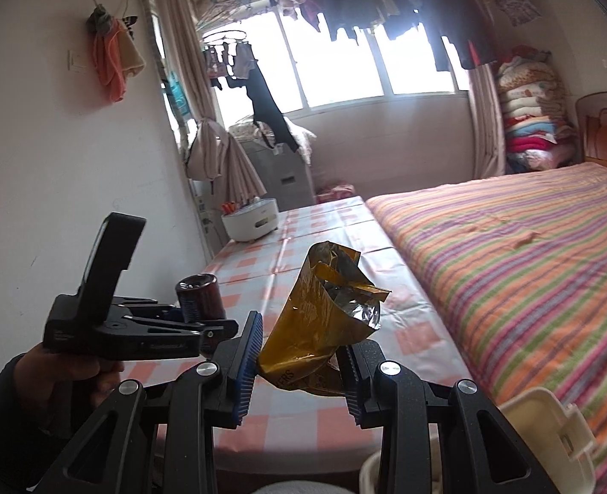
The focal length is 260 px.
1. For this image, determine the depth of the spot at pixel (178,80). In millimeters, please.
1052 millimetres
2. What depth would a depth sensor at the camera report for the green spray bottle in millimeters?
no green spray bottle in this image
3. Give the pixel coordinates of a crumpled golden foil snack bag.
(324,317)
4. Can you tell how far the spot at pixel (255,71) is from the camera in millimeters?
1231 millimetres
